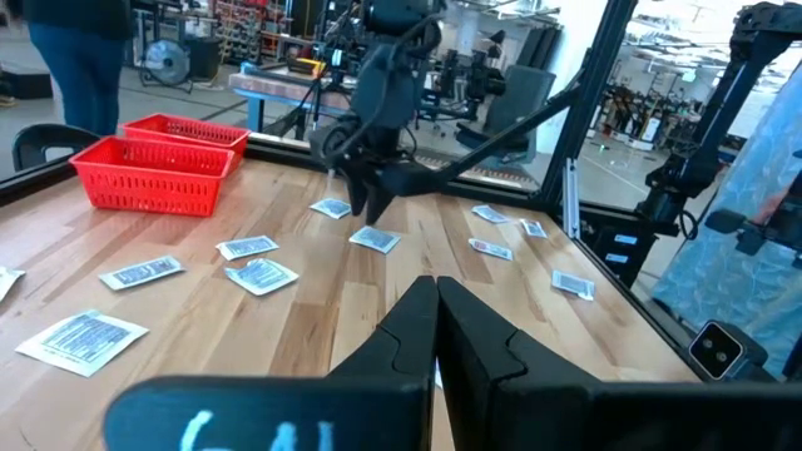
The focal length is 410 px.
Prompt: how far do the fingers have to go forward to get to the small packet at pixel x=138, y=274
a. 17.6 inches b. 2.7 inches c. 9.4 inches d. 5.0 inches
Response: c

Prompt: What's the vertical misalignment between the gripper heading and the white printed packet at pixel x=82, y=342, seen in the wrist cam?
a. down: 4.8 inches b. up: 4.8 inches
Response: a

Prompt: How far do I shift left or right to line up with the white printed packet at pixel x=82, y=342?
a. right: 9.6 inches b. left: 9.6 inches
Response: b

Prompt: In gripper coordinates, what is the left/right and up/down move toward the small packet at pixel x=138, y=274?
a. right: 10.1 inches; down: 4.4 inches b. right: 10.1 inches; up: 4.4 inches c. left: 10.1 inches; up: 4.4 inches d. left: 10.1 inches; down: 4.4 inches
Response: d

